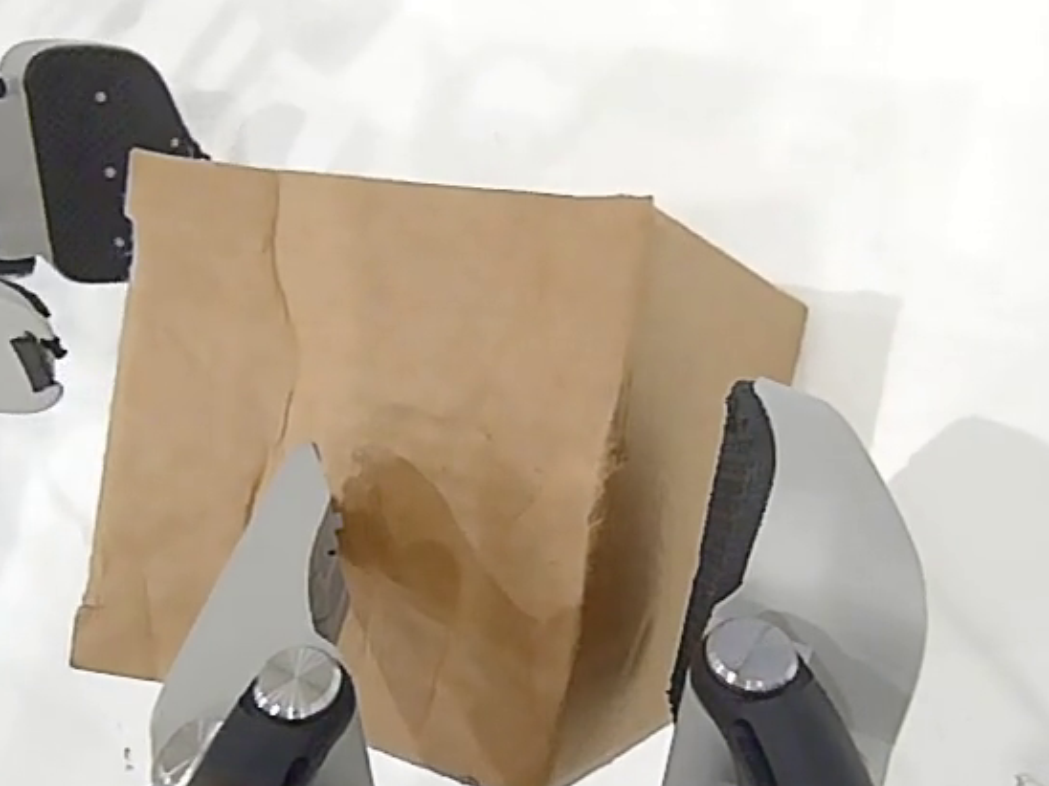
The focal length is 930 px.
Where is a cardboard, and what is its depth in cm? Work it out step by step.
Location: (508, 379)
Edges: (404, 757), (475, 190)
Apparent size = sqrt((475 - 404)^2 + (757 - 190)^2) = 571 px
Real size ≈ 6.8 cm
Depth = focal length * real size / apparent size = 930 * 6.8 / 571 = 11.1 cm
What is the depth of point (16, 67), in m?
0.214
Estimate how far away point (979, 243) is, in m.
0.166
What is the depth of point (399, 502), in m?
0.112
